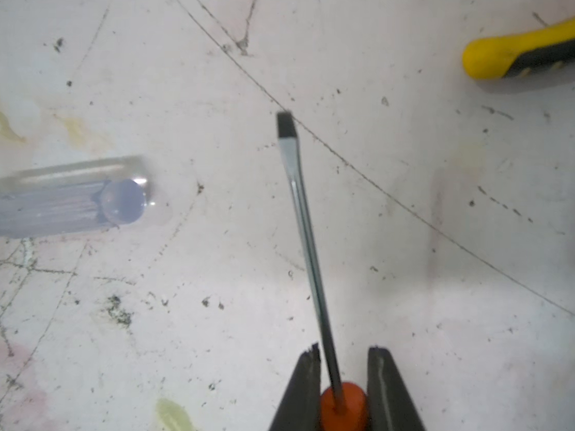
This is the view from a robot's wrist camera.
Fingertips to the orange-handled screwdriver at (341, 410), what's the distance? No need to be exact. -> approximately 25 mm
